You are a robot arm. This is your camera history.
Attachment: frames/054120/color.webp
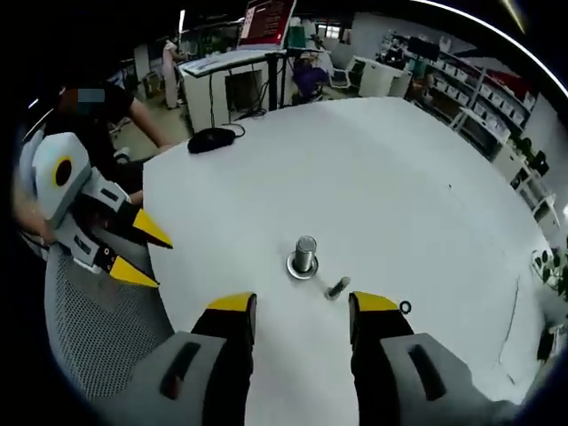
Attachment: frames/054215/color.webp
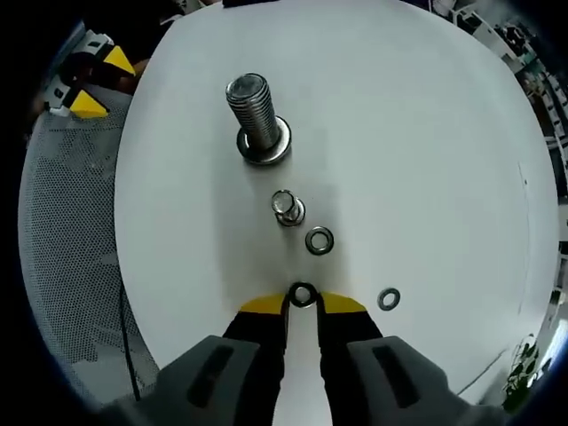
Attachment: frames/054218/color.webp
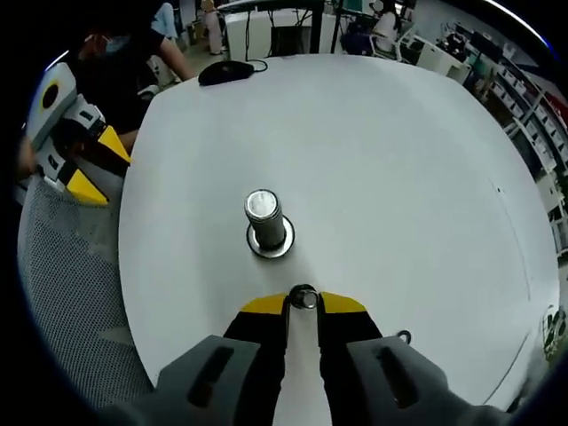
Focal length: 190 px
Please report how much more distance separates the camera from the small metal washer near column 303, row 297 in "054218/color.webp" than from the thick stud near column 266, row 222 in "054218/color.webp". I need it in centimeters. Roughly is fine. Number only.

3

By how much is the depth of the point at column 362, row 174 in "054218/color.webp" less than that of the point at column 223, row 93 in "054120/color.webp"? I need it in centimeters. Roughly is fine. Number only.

124

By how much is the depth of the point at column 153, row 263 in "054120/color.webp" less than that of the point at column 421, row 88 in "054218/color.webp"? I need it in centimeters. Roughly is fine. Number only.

11

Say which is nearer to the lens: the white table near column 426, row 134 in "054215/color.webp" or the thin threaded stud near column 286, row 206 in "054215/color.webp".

thin threaded stud

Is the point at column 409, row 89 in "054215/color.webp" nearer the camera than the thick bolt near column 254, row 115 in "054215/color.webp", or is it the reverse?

thick bolt near column 254, row 115 in "054215/color.webp"

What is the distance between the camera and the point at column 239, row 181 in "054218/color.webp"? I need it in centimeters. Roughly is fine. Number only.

18

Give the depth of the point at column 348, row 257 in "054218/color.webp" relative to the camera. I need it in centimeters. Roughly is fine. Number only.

15

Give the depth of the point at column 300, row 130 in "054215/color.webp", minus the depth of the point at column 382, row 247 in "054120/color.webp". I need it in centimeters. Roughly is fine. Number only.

-11

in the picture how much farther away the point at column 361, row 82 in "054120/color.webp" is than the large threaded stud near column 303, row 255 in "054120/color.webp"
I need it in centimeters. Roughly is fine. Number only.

280

